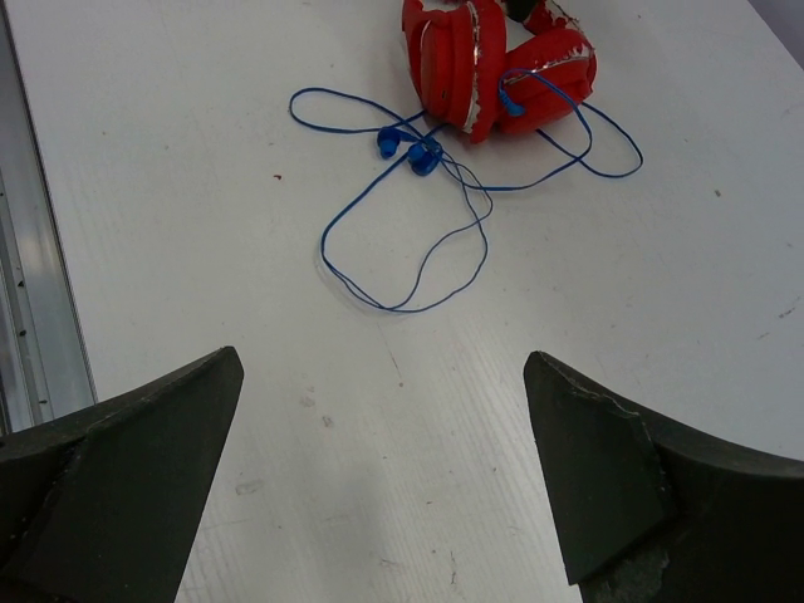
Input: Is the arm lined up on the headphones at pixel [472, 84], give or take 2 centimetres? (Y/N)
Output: N
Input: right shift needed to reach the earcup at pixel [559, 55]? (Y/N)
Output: Y
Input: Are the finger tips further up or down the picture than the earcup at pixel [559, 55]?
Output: down
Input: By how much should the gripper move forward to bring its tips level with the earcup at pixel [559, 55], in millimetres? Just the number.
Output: 244
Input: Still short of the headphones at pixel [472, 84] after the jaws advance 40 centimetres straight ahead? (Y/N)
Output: N
